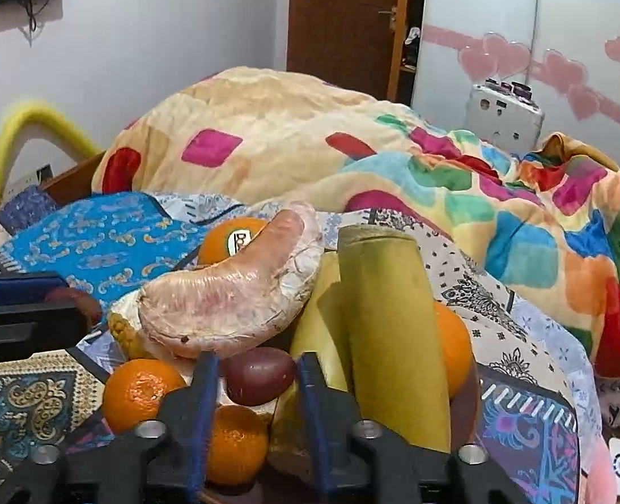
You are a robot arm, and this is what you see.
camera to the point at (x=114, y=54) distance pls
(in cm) 113.9 centimeters
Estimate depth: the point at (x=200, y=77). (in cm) 175.9 centimeters
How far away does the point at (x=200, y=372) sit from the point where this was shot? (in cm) 10.0 centimeters
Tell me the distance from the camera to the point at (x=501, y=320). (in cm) 26.3 centimeters
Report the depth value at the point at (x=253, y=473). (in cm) 11.2 centimeters
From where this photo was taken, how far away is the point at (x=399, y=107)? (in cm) 88.1 centimeters
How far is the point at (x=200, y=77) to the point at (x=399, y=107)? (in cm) 135.8 centimeters
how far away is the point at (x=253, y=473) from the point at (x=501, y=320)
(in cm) 23.9 centimeters
